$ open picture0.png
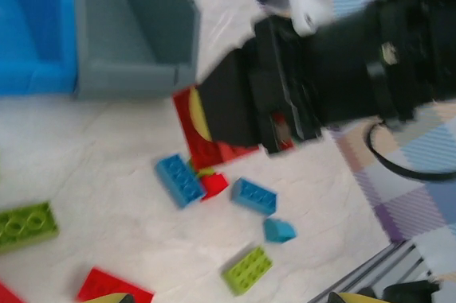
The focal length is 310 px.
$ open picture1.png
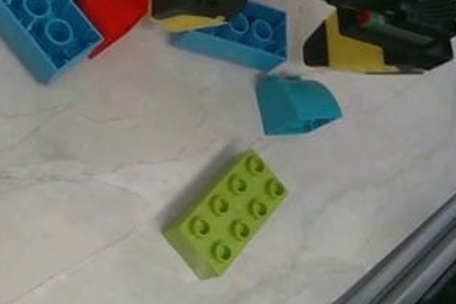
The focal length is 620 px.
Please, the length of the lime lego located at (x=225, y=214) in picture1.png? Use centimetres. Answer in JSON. {"result_cm": 6.7}
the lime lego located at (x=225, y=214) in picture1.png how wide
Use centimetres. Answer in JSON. {"result_cm": 3.3}
